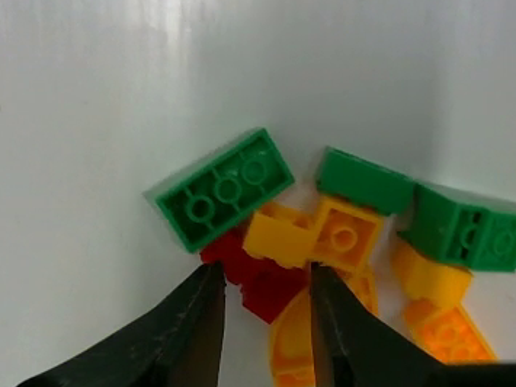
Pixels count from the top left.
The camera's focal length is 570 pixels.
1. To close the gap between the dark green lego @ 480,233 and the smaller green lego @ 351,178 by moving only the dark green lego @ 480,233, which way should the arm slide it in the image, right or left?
left
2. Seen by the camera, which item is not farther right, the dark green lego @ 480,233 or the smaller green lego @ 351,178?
the smaller green lego
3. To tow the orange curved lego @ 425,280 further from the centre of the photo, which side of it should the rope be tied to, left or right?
right
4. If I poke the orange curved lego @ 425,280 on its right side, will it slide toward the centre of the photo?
yes
